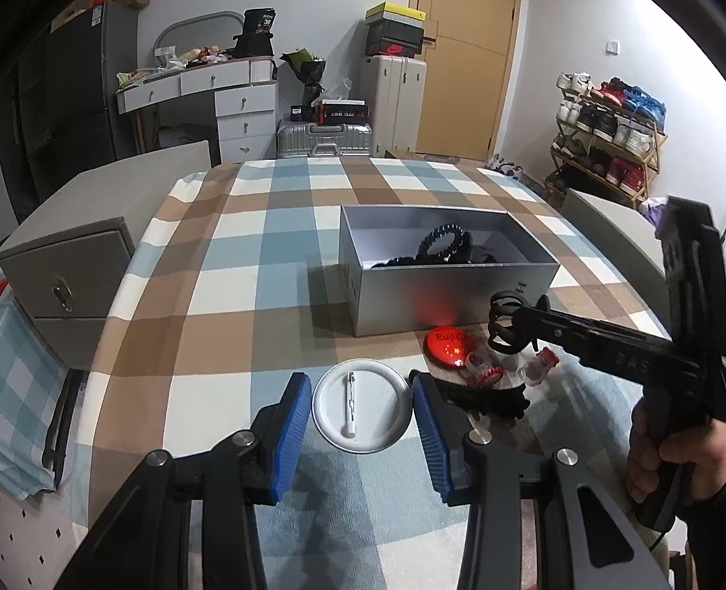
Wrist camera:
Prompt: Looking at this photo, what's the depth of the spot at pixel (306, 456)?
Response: 157 mm

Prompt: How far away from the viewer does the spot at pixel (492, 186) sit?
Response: 540 mm

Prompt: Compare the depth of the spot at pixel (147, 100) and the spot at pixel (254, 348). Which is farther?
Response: The spot at pixel (147, 100)

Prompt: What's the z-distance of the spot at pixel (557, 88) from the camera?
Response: 1387 mm

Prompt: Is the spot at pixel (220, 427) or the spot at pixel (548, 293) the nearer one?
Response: The spot at pixel (220, 427)

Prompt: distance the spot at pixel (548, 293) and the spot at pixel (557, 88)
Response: 2150 mm

